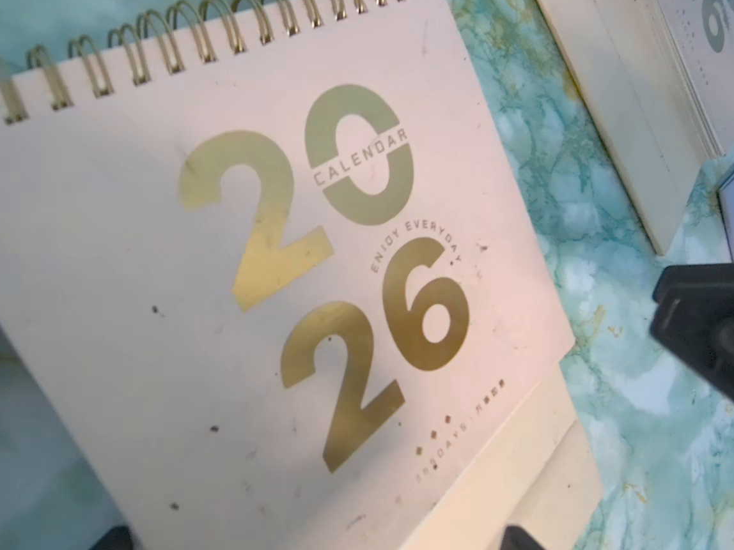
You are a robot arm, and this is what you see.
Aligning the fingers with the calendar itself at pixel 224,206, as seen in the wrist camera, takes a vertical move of 6.2 cm up.
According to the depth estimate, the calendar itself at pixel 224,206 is 10.3 cm from the camera.
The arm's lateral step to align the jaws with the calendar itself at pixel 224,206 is 2.0 cm left.
